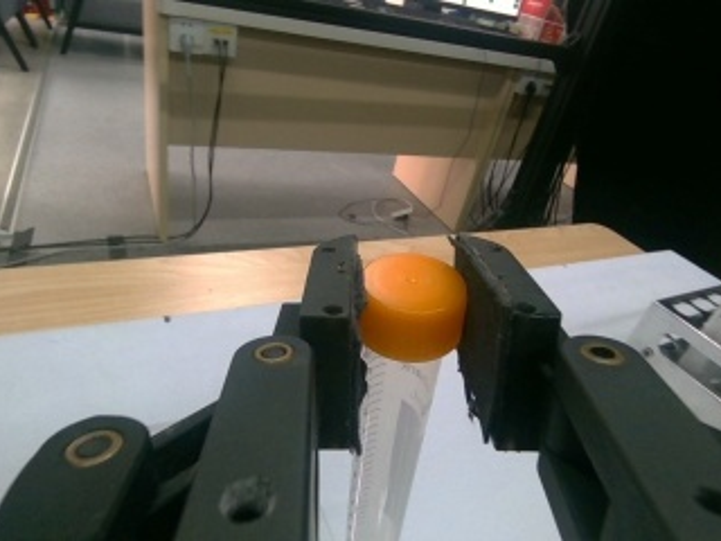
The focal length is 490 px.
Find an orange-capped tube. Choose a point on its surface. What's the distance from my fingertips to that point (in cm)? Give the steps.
Where the fingertips would meet: pixel (398, 278), depth: about 11.2 cm
Orange-capped tube: pixel (411, 309), depth: about 9.2 cm
Forward = object depth - fingertip depth = 9.2 - 11.2 = -2.0 cm
Right of the fingertips: about 0.1 cm
Down from the fingertips: about 0.5 cm
Total distance = sqrt(forward^2 + right^2 + down^2) = sqrt((-2.0)^2 + 0.1^2 + 0.5^2) = 2.1 cm
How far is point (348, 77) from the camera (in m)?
1.489
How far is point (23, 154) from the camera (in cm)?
190.8
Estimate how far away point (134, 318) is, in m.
0.354
